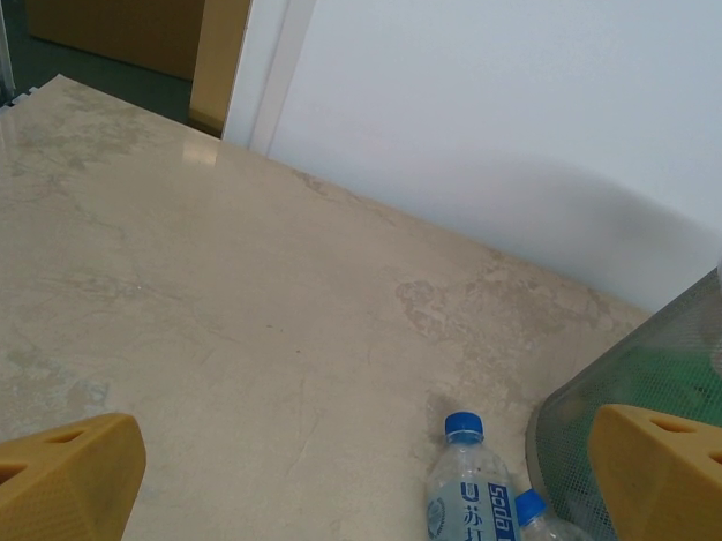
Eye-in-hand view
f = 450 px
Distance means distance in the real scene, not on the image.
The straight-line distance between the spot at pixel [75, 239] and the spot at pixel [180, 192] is 4.6 inches.
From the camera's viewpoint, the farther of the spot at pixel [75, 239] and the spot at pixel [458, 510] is the spot at pixel [75, 239].
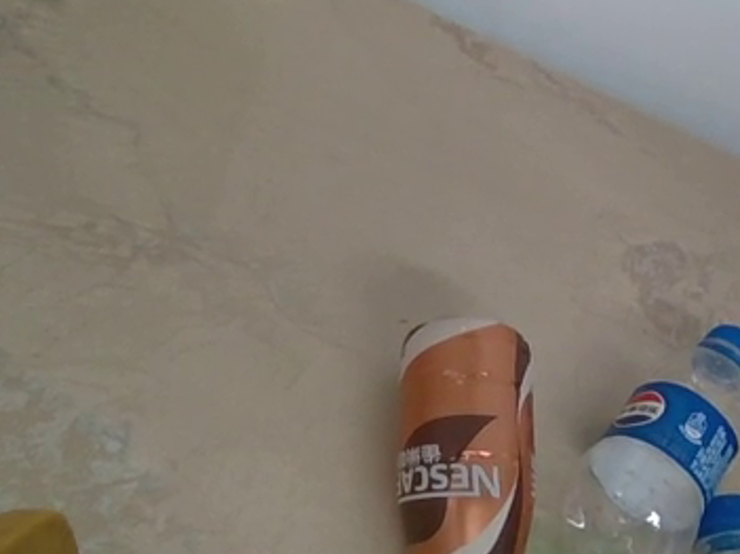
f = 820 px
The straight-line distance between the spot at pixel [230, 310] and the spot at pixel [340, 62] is 7.4 inches.
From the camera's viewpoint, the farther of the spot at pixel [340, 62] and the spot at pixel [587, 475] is the spot at pixel [340, 62].
